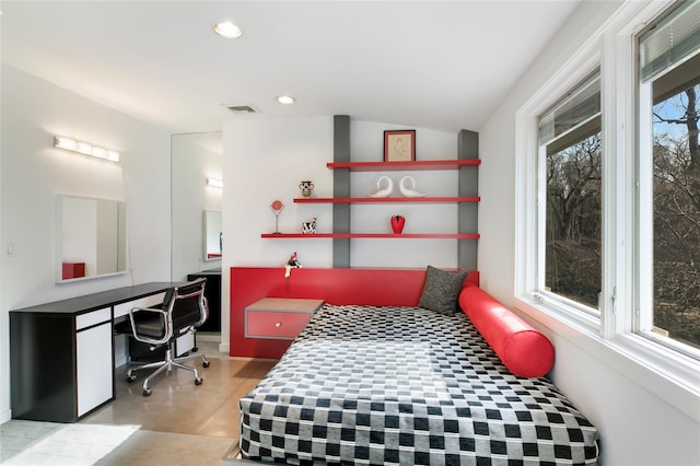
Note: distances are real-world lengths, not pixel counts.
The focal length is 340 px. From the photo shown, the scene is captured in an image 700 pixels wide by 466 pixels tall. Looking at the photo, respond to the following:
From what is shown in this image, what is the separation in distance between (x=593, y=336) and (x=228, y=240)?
3248 millimetres

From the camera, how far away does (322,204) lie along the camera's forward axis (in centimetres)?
352

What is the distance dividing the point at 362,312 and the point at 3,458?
2378 mm

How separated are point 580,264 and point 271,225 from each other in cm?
276

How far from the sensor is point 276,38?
199cm

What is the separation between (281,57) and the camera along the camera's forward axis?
7.28ft

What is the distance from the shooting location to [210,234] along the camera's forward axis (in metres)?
4.30

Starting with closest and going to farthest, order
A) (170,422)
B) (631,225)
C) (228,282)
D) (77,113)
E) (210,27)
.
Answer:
(631,225) < (210,27) < (170,422) < (77,113) < (228,282)

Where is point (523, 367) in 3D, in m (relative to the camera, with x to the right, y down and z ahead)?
(0.82, 0.64, 1.62)

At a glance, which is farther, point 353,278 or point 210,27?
point 353,278

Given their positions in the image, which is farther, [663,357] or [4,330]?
[4,330]

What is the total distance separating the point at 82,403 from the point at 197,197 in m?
2.48

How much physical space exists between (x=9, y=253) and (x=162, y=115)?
5.84ft

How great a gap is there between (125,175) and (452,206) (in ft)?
10.9

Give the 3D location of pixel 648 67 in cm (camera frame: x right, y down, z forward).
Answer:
(104, -58, 119)

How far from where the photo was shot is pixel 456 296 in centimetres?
287

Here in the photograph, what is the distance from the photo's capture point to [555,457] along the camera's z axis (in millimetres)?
1230

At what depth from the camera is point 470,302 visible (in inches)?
99.7

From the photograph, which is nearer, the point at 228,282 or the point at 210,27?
the point at 210,27

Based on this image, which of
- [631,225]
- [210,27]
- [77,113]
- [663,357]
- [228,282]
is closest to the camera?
[663,357]

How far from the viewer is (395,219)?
3.31 m

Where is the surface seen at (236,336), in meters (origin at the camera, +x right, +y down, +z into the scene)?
(-1.16, 1.06, 3.50)

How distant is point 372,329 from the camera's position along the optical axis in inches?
96.3
